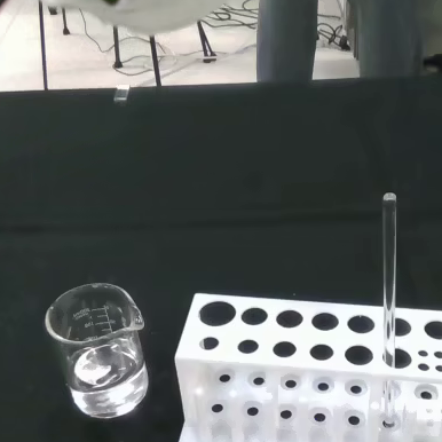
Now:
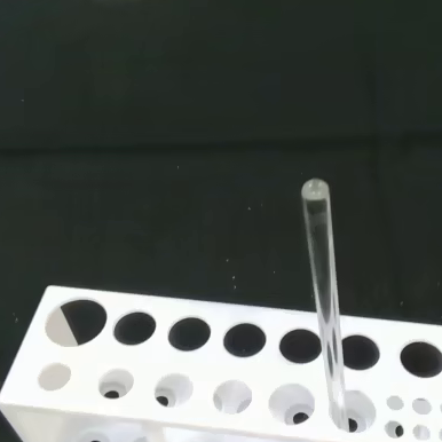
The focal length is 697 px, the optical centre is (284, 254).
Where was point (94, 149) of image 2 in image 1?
[191, 223]
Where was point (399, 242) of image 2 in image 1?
[414, 280]
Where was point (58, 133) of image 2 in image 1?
[164, 213]
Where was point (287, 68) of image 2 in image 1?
[325, 167]
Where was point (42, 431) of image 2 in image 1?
[193, 386]
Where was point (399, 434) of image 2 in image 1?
[426, 369]
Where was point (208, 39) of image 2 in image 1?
[265, 148]
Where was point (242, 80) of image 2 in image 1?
[292, 176]
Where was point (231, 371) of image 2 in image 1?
[319, 338]
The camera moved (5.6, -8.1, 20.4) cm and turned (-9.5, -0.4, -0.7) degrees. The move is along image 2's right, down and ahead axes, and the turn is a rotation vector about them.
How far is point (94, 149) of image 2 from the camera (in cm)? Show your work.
Same point in image 1: (191, 223)
Lens distortion: small
Without the rotation = (191, 223) rotated by (9.5, 0.4, 0.7) degrees = (195, 104)
Shift in x = 195 - 94 = 101 px
Pixels from centre = 195 - 284 = -89 px
Depth = (focal length * move right - pixels from centre * move ahead) / shift = (697 * 5.6 - (-89) * 20.4) / 101 = (3903.2 - (-1815.6)) / 101 = 5718.8 / 101 = 56.6 cm
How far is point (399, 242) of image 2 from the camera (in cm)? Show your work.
Same point in image 1: (414, 280)
Lens distortion: small
Without the rotation = (414, 280) rotated by (9.5, 0.4, 0.7) degrees = (420, 166)
Shift in y = 166 - 242 = -76 px
Pixels from centre = 166 - 254 = -88 px
Depth = (focal length * move down - pixels from centre * move ahead) / shift = (697 * (-8.1) - (-88) * 20.4) / (-76) = (-5645.7 - (-1795.2)) / (-76) = -3850.5 / (-76) = 50.7 cm
